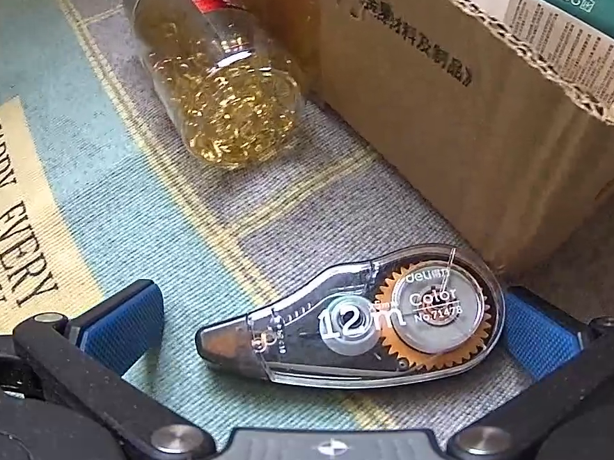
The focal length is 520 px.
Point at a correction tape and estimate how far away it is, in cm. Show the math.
Location: (360, 336)
Opposite edges: (336, 265), (365, 388)
Size in pixels = √((365 - 336)² + (388 - 265)²) = 126 px
Actual size ≈ 3.1 cm
Distance from the camera = focal length × actual size / size in pixels = 520 × 3.1 / 126 = 12.8 cm
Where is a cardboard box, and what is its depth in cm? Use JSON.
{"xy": [489, 110], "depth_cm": 12.1}
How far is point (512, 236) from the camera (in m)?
0.13
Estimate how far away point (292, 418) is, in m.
0.13
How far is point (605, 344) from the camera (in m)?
0.08
